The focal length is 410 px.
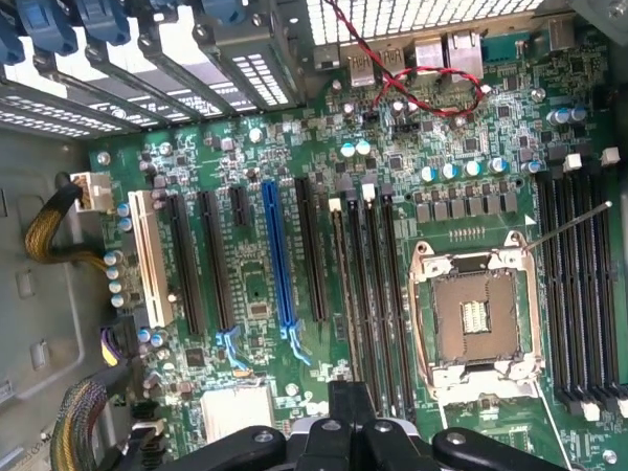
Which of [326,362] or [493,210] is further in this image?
[326,362]

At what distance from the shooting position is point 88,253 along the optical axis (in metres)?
0.257

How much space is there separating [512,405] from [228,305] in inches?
7.56

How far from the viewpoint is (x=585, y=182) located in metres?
0.241

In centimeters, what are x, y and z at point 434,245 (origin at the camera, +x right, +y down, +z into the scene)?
(7.5, 0.6, 25.4)

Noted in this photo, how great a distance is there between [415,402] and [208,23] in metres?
0.240

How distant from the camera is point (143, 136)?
26.3 cm

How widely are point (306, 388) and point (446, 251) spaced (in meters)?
0.126

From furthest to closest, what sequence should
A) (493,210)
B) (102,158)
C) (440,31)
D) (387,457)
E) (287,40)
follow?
(102,158) → (493,210) → (440,31) → (287,40) → (387,457)

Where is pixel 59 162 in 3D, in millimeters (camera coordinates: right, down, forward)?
(-155, -44, 250)

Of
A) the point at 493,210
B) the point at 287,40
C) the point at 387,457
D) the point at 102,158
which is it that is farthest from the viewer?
the point at 102,158

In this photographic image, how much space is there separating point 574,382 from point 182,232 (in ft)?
0.853

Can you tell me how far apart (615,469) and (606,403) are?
0.057m

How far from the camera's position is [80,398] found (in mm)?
199

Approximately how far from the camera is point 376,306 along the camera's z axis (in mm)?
256

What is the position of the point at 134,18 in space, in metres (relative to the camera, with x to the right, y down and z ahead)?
(-0.064, -0.077, 0.146)

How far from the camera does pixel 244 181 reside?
0.855 feet

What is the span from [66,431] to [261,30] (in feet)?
0.653

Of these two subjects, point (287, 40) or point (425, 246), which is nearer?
point (287, 40)

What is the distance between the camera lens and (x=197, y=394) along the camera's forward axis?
27.6cm

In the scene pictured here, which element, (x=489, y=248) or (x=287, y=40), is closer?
(x=287, y=40)

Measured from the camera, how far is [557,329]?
0.821ft

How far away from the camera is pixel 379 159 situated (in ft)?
0.829
